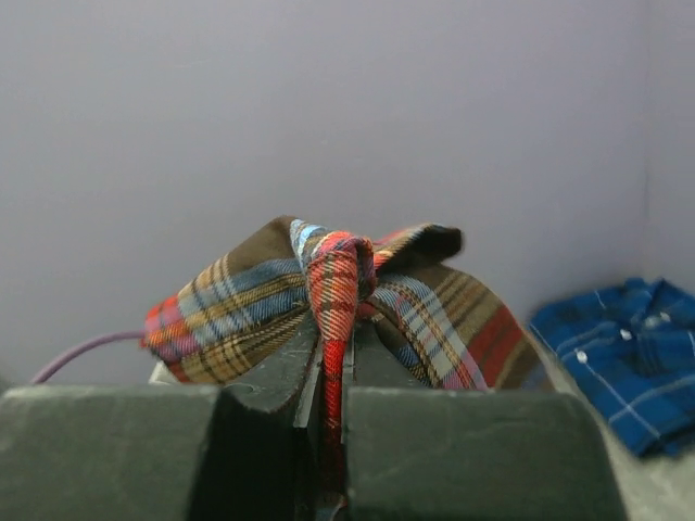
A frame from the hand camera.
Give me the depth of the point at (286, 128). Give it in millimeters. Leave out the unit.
546
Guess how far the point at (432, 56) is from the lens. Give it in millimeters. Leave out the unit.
531
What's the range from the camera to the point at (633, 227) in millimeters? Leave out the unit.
720
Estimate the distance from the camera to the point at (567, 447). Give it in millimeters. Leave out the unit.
31
